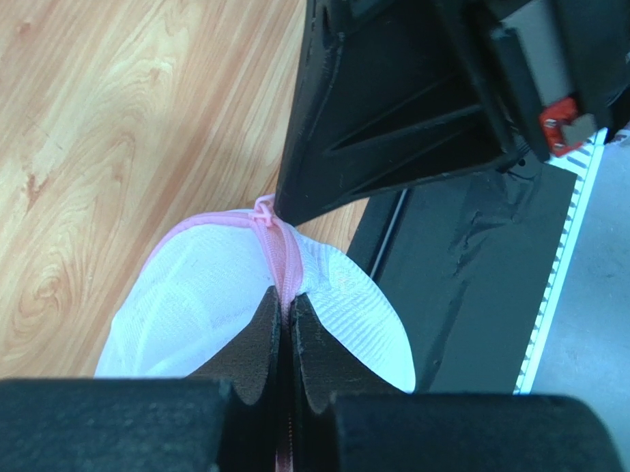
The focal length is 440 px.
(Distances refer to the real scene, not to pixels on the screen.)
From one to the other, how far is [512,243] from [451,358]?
3.72 inches

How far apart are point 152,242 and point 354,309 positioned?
0.174 metres

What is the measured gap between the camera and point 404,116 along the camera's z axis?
0.127m

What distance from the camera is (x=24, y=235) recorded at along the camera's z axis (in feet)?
0.873

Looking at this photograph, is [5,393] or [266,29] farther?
[266,29]

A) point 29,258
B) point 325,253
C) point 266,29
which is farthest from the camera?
point 266,29

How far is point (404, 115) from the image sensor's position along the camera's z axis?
12.7 centimetres

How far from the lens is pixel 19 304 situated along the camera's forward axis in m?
0.260

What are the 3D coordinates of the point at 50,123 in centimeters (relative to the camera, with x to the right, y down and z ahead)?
(-17.3, -7.4, 27.9)

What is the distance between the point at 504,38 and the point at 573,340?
0.298 m

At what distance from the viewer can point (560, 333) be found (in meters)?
0.323

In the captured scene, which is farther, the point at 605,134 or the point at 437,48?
the point at 605,134

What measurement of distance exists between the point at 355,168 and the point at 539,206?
9.49 inches

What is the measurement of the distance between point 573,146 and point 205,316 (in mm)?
132

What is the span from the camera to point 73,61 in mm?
288

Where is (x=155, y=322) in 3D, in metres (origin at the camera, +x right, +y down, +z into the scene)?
(-0.064, 0.035, 0.174)

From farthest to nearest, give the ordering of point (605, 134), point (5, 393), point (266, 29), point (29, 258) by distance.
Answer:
point (605, 134) > point (266, 29) > point (29, 258) > point (5, 393)

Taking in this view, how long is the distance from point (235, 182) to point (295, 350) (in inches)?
8.57

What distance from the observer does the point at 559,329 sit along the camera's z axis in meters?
0.323

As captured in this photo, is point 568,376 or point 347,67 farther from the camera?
point 568,376

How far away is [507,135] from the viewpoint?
0.123m

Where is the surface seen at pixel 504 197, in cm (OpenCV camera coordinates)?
(13.7, -2.8, 33.0)

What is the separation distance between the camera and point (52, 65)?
28.5 cm
